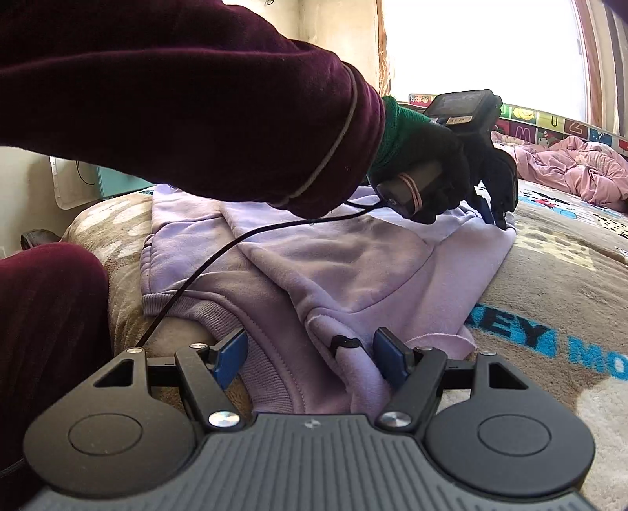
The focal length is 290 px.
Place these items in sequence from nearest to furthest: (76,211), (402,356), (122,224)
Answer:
(402,356) < (122,224) < (76,211)

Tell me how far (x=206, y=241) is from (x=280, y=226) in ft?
0.23

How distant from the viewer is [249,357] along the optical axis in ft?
0.48

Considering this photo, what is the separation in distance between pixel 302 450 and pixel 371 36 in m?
2.38

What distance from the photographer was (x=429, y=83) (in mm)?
1559

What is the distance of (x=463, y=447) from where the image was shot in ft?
0.14

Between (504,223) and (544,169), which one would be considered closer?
(504,223)

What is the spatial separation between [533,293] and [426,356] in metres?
0.19

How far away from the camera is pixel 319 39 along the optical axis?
191.4cm

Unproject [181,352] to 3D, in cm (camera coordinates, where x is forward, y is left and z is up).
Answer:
(8.7, 4.2, -2.9)

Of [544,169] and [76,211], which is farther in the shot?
[76,211]

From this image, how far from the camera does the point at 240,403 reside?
0.415 ft

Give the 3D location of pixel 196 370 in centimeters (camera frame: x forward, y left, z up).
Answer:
(7.8, 3.3, -3.1)

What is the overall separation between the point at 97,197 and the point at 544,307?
58.74 inches

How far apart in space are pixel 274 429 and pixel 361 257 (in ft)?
0.55

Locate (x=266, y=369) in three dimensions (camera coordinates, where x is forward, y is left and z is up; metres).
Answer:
(0.140, 0.022, -0.052)

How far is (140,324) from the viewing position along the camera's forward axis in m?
0.18

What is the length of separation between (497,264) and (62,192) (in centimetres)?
169.1

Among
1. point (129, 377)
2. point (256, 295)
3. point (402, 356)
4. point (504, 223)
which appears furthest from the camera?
point (504, 223)

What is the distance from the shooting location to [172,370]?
0.09 m

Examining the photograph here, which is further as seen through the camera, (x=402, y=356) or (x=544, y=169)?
(x=544, y=169)

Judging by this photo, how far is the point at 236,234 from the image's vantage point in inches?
10.31

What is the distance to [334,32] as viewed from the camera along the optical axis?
1794mm
